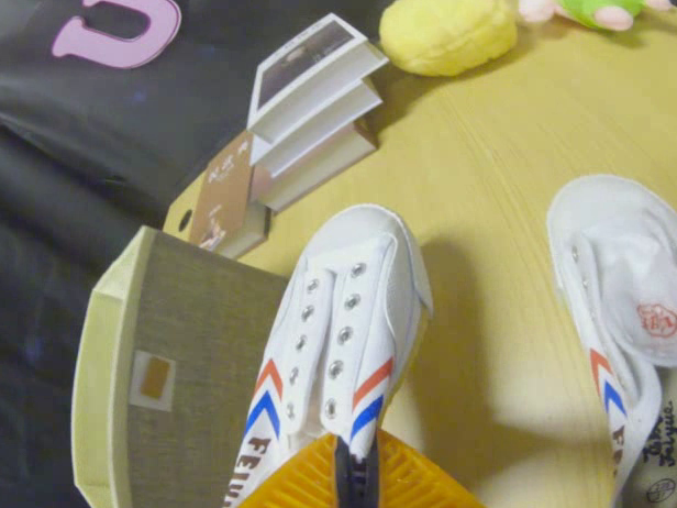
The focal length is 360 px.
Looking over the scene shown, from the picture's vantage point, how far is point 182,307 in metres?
0.26

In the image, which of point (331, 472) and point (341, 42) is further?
point (341, 42)

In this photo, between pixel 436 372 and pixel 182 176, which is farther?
pixel 182 176

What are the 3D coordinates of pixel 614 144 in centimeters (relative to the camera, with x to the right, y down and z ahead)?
(21.6, -11.0, 21.4)

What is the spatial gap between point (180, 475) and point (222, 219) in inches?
15.07

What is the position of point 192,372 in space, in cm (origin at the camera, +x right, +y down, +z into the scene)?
(-10.8, 9.5, 23.4)

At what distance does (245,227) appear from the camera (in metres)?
0.45

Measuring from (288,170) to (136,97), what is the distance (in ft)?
2.13

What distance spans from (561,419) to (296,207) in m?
0.39

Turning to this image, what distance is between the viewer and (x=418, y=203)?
1.070 feet

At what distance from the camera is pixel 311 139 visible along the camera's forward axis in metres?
0.40

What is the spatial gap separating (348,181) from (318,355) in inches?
11.57

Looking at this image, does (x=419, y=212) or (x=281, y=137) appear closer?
(x=419, y=212)

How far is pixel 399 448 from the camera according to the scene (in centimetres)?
11.3

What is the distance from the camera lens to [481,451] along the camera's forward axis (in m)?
0.19

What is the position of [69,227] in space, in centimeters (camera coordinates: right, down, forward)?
(-73.7, -11.2, 78.8)

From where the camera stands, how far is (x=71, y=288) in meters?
0.74

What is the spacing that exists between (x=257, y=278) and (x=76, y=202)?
0.85 metres

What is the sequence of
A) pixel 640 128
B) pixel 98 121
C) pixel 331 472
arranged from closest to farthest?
pixel 331 472 < pixel 640 128 < pixel 98 121

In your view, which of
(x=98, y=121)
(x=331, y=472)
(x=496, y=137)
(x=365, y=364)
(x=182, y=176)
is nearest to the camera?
(x=331, y=472)

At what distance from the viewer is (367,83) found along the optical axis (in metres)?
0.35

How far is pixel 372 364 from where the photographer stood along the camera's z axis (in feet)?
0.43

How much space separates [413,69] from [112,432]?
47.1 centimetres
